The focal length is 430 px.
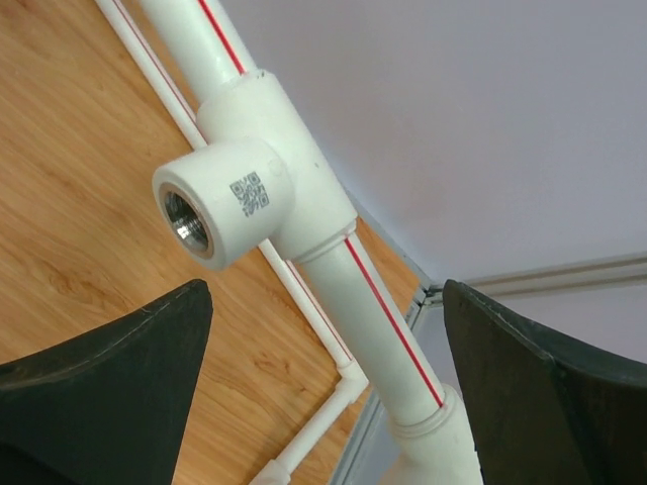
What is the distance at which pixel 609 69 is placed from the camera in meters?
0.410

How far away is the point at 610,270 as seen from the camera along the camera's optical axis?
21.70 inches

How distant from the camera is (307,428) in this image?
0.547 metres

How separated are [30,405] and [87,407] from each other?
15 millimetres

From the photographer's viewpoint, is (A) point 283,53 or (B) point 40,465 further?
(A) point 283,53

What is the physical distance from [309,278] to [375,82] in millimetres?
440

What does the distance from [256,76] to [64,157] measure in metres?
0.413

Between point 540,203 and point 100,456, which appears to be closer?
point 100,456

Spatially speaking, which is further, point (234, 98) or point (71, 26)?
point (71, 26)

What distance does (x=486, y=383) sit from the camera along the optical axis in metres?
0.112

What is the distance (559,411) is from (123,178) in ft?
1.683

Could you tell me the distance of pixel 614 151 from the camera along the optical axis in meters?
0.463

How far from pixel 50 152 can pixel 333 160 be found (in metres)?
0.376

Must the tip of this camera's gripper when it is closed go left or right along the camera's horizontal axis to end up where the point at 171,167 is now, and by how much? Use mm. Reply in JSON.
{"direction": "left", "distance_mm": 43}

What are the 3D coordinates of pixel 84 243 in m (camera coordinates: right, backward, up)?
(-0.254, -0.462, 0.000)

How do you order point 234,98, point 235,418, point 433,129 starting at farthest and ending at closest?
point 433,129
point 235,418
point 234,98

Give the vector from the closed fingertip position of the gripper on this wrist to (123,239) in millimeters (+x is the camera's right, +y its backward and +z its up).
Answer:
(-220, -337, 20)

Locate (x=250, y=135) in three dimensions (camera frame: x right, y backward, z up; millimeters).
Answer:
(-24, -143, 35)

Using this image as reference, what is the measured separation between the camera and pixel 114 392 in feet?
0.277

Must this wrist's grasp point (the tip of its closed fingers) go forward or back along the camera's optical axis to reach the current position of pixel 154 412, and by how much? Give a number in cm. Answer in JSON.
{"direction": "back", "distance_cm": 4.7}

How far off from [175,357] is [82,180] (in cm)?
43.3

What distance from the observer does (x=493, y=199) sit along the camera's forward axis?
587mm

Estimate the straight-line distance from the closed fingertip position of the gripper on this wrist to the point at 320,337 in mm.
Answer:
468

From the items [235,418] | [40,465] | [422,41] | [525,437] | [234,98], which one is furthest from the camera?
[235,418]

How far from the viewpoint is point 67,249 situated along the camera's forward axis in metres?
0.452

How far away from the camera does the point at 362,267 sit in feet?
0.536

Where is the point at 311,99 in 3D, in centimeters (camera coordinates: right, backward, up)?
(-1.6, -61.0, 20.2)
